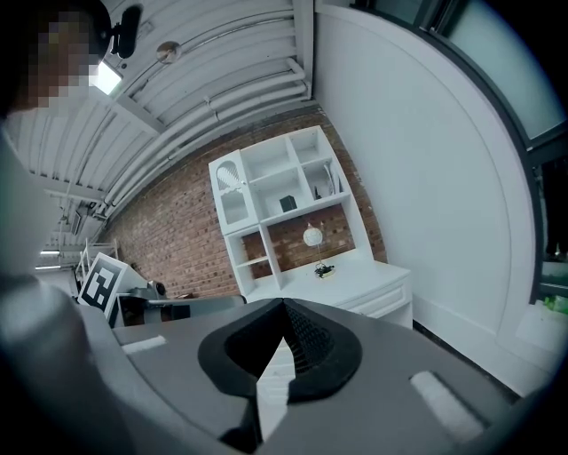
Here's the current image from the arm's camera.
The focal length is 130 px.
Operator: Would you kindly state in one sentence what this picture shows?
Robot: The picture shows a tilted, wide-angle view from a gripper facing a white desk and shelving unit in a room with a brick wall.
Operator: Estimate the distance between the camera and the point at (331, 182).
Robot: Approximately 102 centimetres.
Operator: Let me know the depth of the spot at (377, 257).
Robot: Approximately 112 centimetres.
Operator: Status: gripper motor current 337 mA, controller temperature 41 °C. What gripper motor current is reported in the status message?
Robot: The reported gripper motor current is 337 mA.
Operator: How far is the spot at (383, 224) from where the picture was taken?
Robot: Approximately 105 centimetres.
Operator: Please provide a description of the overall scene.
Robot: The photograph is a wide-angle view of an indoor room with a brick wall, a pale side wall and a light-coloured ceiling with exposed pipes. A white desk with a shelved hutch stands against the brick, holding a few small items. A grey and black gripper fills the foreground, and part of a person, whose face is pixelated, appears at the upper left.
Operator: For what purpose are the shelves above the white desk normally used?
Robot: Storing and displaying items.
